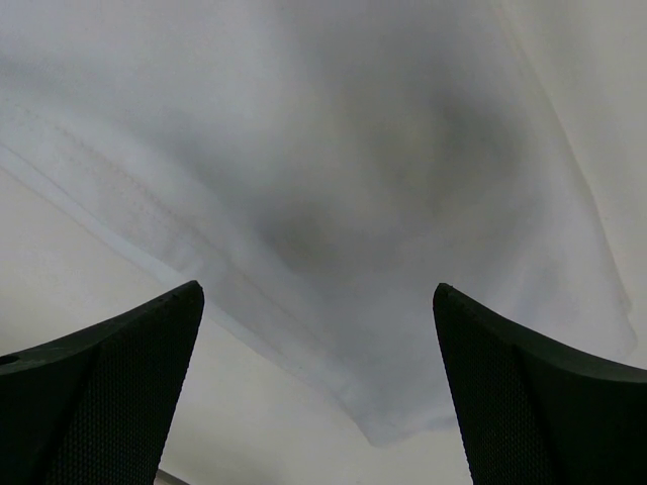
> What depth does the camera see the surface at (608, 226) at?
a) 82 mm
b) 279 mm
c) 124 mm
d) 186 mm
d)
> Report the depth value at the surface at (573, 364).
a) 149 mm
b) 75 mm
b)
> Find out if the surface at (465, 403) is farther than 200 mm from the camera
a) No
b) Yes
a)
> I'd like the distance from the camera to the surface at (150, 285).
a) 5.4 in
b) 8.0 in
b)
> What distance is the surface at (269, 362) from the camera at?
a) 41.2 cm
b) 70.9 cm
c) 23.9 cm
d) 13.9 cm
c)
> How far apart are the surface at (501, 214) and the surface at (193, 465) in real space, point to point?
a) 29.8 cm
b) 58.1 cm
a)
